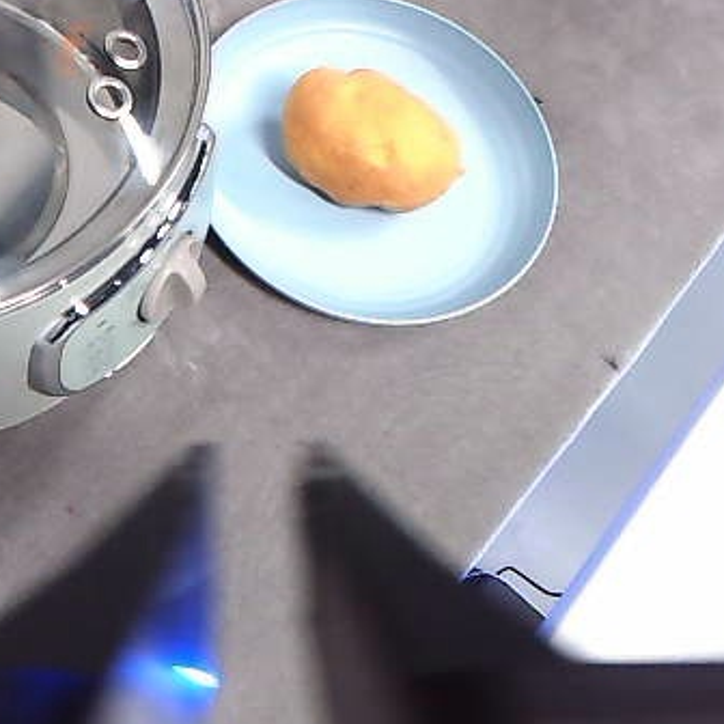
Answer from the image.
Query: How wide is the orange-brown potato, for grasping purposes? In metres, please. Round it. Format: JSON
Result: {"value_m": 0.06}
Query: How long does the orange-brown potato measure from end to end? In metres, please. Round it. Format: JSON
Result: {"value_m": 0.09}
